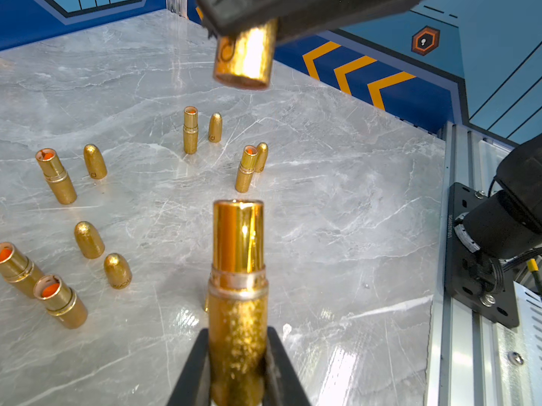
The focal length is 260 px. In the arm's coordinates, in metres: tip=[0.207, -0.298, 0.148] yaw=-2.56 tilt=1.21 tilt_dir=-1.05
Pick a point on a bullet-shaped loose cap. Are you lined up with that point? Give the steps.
Bullet-shaped loose cap: at (96, 162)
Spot straight below the gripper: (239, 340)
Offset right in the image ≈ -0.142 m
Offset up in the image ≈ 0.189 m
Image right, in the arm's axes = (cos(yaw), sin(yaw)) = (cos(-2.56), sin(-2.56)) = (-0.836, -0.549)
Image up, in the arm's axes = (-sin(yaw), cos(yaw)) = (0.549, -0.836)
Move = offset right · image right + offset up · image up = -0.142 · (-0.836, -0.549) + 0.189 · (0.549, -0.836) = (0.222, -0.080) m
Target = tip + move = (0.207, -0.298) + (0.222, -0.080) = (0.429, -0.378) m
Length of the move = √(0.222² + (-0.080)²) = 0.236 m
Lined up (within 0.02 m)? 0.236 ≥ 0.02, so no
